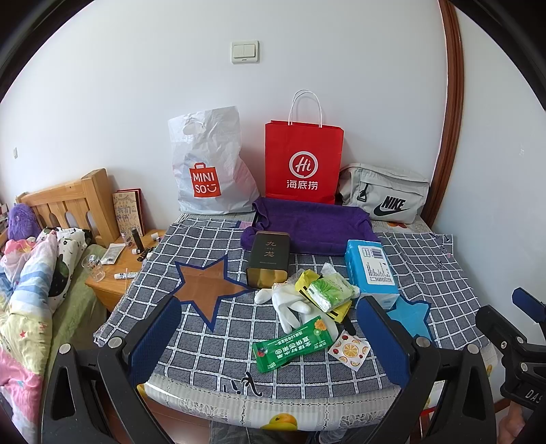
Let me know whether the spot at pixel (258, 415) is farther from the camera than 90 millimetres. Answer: yes
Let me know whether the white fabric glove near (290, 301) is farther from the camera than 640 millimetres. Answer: no
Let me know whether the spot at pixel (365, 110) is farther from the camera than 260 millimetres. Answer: yes
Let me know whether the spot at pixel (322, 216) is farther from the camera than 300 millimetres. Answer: yes
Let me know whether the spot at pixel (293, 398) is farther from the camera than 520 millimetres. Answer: no
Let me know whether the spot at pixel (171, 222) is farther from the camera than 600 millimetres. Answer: yes
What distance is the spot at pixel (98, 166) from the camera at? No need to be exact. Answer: 701 millimetres or so.
